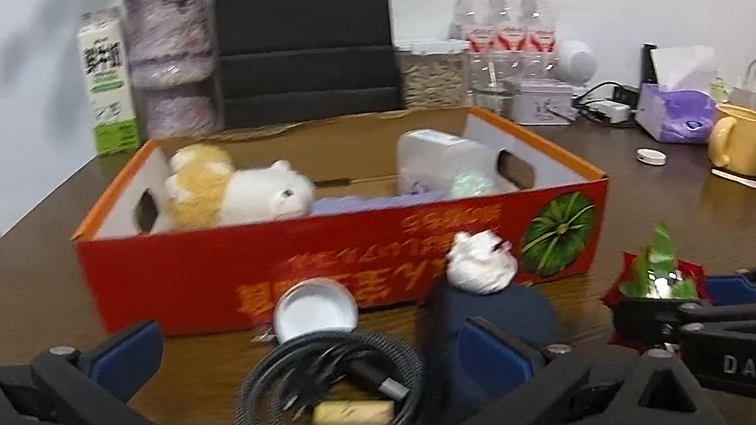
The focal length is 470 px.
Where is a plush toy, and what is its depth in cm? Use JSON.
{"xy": [206, 191], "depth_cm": 36.2}
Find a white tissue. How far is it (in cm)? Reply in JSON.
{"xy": [479, 261], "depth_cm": 22.4}
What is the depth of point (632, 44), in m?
0.74
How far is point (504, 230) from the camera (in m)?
0.26
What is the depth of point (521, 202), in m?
0.25
